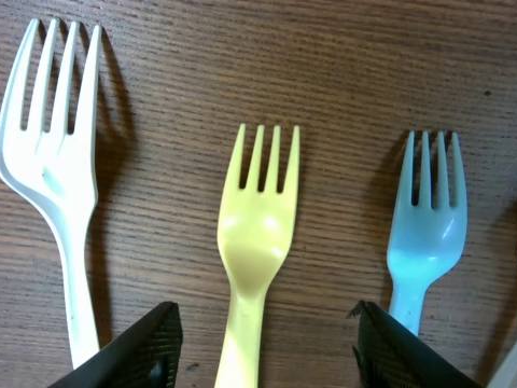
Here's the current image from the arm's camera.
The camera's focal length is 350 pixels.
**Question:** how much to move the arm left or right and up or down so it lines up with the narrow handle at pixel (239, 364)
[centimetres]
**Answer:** 1.2 left, then 5.0 down

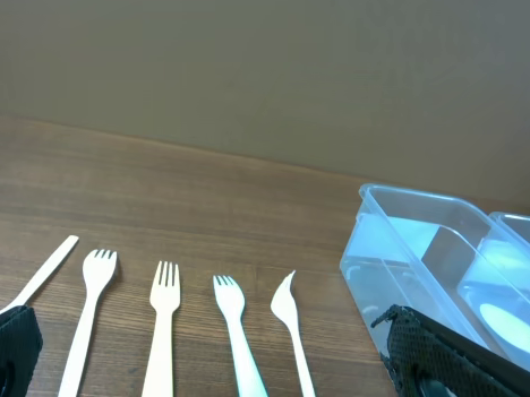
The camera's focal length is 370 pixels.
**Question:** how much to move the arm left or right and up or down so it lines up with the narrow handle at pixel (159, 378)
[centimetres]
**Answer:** 3.9 left, then 15.8 down

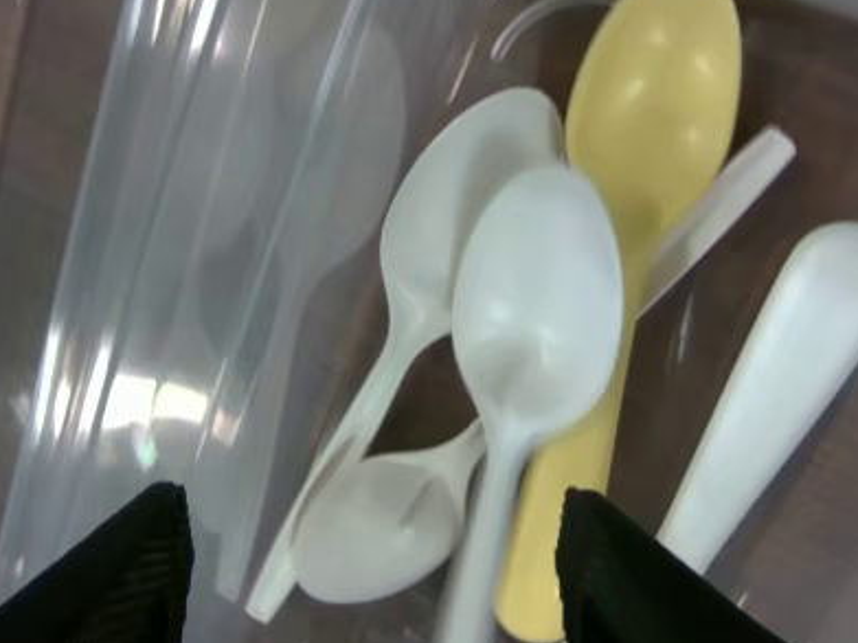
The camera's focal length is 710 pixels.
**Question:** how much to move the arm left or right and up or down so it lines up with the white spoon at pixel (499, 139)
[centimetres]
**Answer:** 2.9 right, then 2.7 up

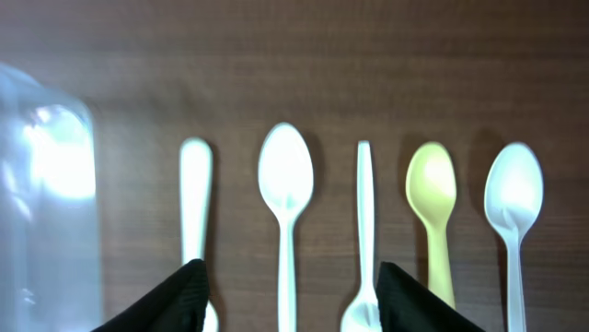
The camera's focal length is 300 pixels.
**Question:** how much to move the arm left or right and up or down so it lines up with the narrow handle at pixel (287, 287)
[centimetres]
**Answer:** 0.3 left, then 9.7 down

